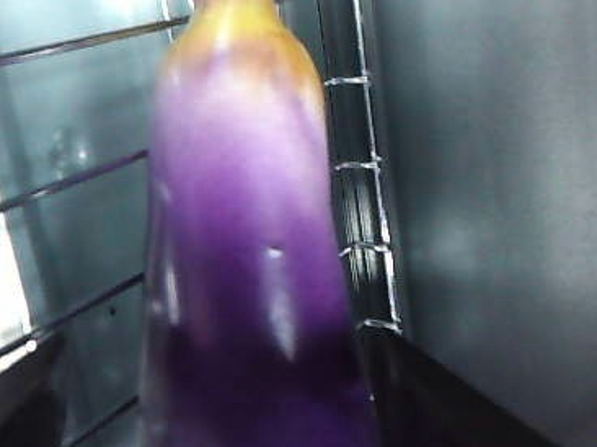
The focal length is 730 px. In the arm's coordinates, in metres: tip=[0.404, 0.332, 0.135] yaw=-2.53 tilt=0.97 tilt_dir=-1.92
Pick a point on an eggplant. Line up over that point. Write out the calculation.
Eggplant: at (240, 281)
Going straight down, the gripper lands at: (225, 355)
Gap right in the picture ≈ -0.013 m (measured in the arm's xy plane; from this camera angle, the point appears right of the landing spot)
Gap up in the picture ≈ 0.013 m
Picture right, in the arm's axes = (cos(yaw), sin(yaw)) = (cos(-2.53), sin(-2.53)) = (-0.819, -0.574)
Picture up, in the arm's axes = (-sin(yaw), cos(yaw)) = (0.574, -0.819)
Move = gap right × picture right + gap up × picture up = -0.013 × (-0.819, -0.574) + 0.013 × (0.574, -0.819) = (0.018, -0.003) m
Goal = tip + move = (0.404, 0.332) + (0.018, -0.003) = (0.422, 0.329) m
Distance to move = √(0.018² + (-0.003)²) = 0.018 m
Lined up already (within 0.02 m)? 0.018 < 0.02, so yes
